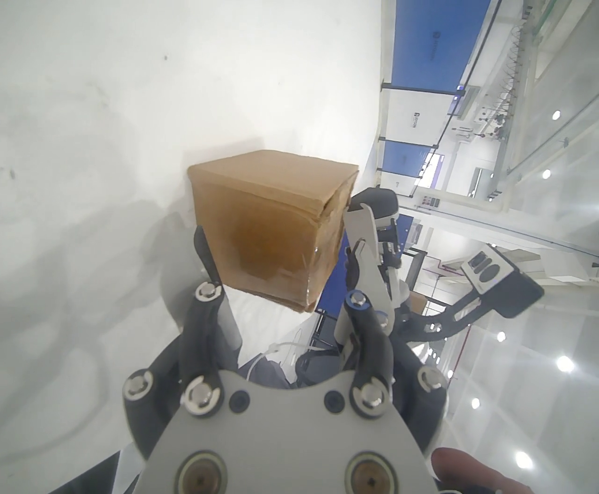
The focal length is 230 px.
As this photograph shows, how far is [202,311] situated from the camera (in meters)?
0.084

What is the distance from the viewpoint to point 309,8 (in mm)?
176

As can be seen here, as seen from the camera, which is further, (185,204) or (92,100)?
(185,204)

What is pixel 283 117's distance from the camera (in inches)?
7.70

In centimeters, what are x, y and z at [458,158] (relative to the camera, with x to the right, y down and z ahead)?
(425.3, -224.1, 549.1)

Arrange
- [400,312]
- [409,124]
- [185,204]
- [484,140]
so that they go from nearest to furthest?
[185,204] < [400,312] < [409,124] < [484,140]

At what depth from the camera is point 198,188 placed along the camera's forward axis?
125 mm

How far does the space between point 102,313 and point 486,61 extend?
21.599 feet

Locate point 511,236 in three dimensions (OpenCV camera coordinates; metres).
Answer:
(4.534, -0.208, 4.356)

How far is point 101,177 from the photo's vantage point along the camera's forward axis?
0.288ft

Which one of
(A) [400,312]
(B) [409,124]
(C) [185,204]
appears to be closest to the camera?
(C) [185,204]

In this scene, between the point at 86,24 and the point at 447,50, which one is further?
the point at 447,50

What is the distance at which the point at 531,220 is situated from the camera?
4.256m

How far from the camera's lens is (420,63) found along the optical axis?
9.028 ft

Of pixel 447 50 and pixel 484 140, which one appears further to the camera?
pixel 484 140

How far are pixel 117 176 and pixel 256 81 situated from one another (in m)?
0.113

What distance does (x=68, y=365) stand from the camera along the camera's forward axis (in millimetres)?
96

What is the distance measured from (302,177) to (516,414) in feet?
21.561

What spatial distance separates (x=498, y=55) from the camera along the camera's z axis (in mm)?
3764

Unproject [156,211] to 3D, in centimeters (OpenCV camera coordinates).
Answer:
(-7.0, -1.9, 11.5)

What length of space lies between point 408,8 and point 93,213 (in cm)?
361.4

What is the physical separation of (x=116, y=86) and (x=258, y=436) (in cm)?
12.7

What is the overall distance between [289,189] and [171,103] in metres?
0.070
